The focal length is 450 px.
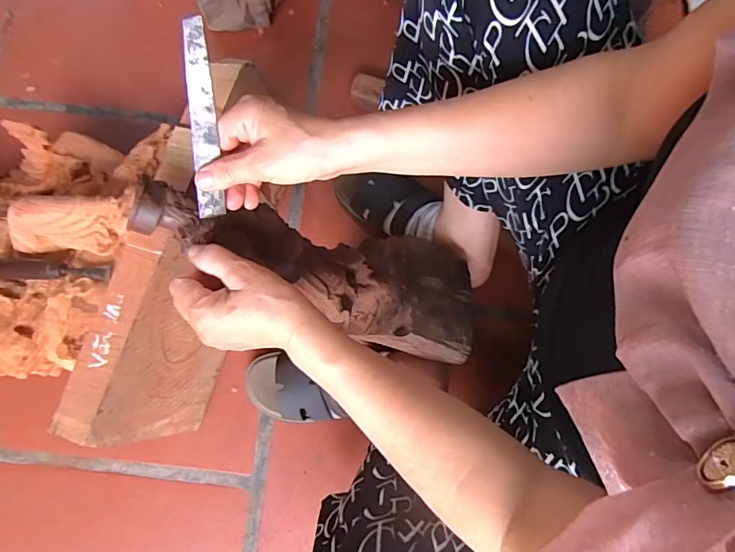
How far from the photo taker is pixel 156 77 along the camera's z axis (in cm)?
75.5

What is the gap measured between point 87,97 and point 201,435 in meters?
0.572

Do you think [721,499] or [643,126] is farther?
[643,126]

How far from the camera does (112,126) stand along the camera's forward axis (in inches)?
27.91

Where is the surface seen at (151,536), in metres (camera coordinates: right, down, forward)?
(-0.282, 0.339, 0.592)

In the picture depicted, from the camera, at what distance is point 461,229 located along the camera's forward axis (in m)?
0.541

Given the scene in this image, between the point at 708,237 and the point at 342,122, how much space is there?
0.781 ft

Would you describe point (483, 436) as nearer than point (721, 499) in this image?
No

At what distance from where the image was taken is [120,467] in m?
0.603

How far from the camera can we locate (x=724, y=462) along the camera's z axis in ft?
0.453

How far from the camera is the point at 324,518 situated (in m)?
0.506

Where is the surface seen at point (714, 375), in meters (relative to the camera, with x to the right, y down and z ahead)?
(0.114, 0.033, 0.149)

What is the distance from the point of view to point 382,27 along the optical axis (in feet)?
2.367

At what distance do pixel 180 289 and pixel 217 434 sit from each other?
332 mm

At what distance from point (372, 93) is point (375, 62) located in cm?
8.4

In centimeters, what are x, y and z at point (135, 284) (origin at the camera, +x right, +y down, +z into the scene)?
(-21.6, 0.8, 42.3)

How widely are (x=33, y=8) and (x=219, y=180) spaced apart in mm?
698

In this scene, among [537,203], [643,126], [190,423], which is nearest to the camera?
[643,126]

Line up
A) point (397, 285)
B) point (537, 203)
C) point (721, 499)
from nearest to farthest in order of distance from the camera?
1. point (721, 499)
2. point (537, 203)
3. point (397, 285)

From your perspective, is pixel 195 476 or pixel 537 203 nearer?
pixel 537 203

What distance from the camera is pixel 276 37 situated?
750mm

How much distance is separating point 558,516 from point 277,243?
0.307m

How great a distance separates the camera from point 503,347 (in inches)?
24.62
